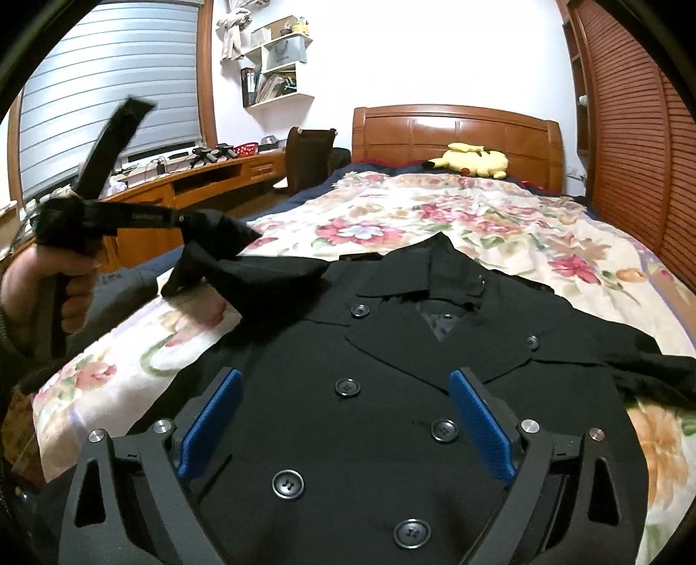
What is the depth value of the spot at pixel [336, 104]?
64.9 inches
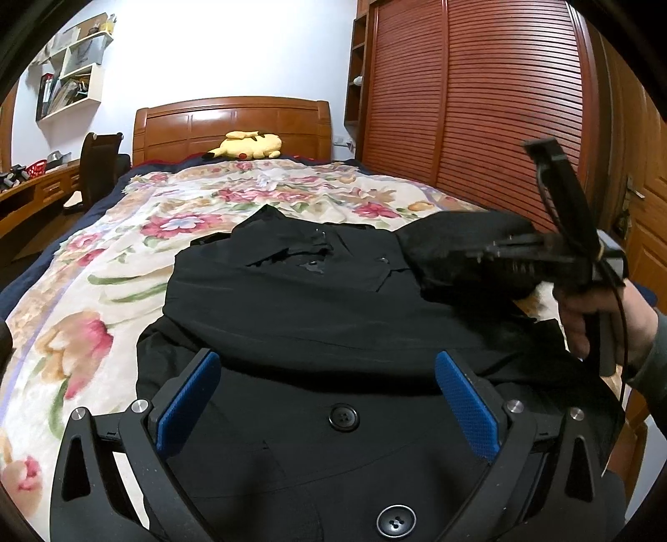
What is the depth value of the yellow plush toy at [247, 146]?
52.5 inches
